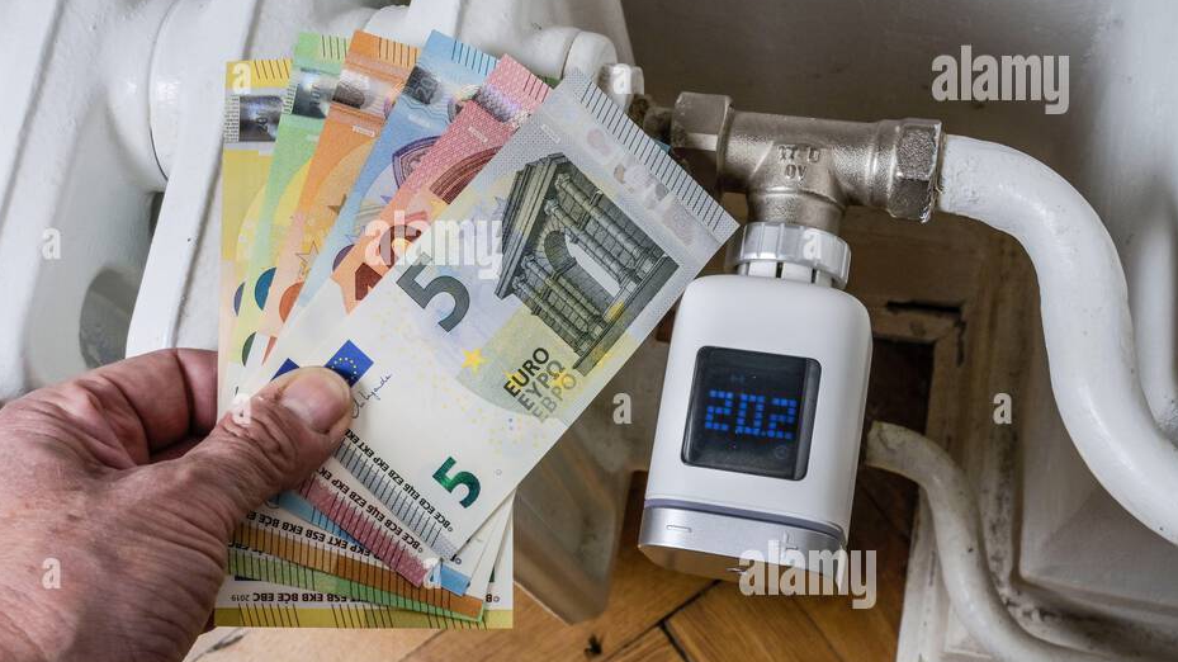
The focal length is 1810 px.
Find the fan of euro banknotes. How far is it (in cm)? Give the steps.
Position in the image: (429, 308)
Endpoints: (355, 625), (488, 56)
Size in pixels = sqrt((488 - 355)^2 + (625 - 56)^2) = 584 px
Physical size: about 15.0 cm
Depth = focal length * physical size / size in pixels = 1810 * 15.0 / 584 = 46.5 cm
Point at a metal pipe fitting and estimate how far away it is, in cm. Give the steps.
Position in the image: (808, 160)
Endpoints: (673, 141), (937, 176)
Size in pixels = sqrt((937 - 673)^2 + (176 - 141)^2) = 266 px
Physical size: about 6.7 cm
Depth = focal length * physical size / size in pixels = 1810 * 6.7 / 266 = 45.6 cm
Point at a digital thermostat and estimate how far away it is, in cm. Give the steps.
Position in the image: (758, 411)
Endpoints: (725, 576), (798, 226)
Size in pixels = sqrt((798 - 725)^2 + (576 - 226)^2) = 358 px
Physical size: about 8.7 cm
Depth = focal length * physical size / size in pixels = 1810 * 8.7 / 358 = 44.0 cm
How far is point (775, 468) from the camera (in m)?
0.436
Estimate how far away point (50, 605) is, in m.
0.431
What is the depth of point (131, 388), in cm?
46.7
